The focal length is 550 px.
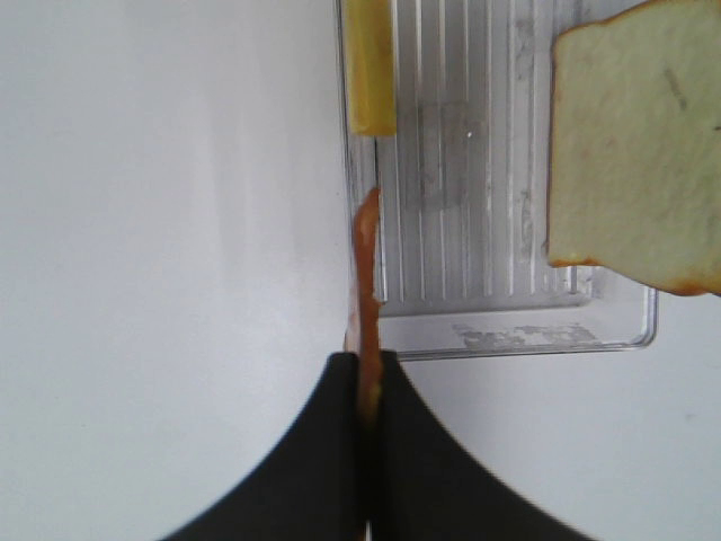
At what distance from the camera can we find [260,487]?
7.1 cm

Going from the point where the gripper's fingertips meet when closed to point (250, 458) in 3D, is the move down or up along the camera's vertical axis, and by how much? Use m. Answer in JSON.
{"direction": "down", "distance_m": 0.083}

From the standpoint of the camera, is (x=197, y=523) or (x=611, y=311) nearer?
(x=197, y=523)

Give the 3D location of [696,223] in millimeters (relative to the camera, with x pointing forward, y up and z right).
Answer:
(185, 7, 111)

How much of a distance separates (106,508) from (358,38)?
275 millimetres

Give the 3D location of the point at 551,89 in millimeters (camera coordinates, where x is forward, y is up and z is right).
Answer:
(270, 75, 93)

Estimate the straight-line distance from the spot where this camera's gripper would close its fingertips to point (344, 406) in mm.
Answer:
29

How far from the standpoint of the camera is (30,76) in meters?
0.27

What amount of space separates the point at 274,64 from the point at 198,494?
0.23 metres

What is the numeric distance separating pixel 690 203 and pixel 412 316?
142 millimetres

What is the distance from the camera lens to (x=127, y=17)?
261mm

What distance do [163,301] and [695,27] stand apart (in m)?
0.25

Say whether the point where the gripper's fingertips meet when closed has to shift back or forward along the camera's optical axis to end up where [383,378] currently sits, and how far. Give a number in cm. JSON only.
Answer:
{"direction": "back", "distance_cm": 1.8}

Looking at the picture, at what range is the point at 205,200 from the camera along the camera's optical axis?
0.913ft

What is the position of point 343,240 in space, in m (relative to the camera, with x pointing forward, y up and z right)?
(0.283, 0.003, -0.008)

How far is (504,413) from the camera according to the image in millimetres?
301

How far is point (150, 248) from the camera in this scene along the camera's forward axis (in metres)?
0.28

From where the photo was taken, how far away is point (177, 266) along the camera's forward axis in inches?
11.18

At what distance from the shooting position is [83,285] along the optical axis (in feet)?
0.93

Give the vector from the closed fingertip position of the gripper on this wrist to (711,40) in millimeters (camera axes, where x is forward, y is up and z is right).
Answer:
(53, 96, 110)

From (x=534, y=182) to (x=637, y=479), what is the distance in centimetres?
17.5

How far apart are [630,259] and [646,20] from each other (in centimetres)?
8.8

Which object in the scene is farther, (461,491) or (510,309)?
(510,309)

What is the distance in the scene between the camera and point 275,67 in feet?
0.88

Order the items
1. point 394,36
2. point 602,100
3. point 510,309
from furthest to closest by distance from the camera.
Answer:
point 510,309
point 394,36
point 602,100

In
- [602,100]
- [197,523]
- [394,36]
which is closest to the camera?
[197,523]
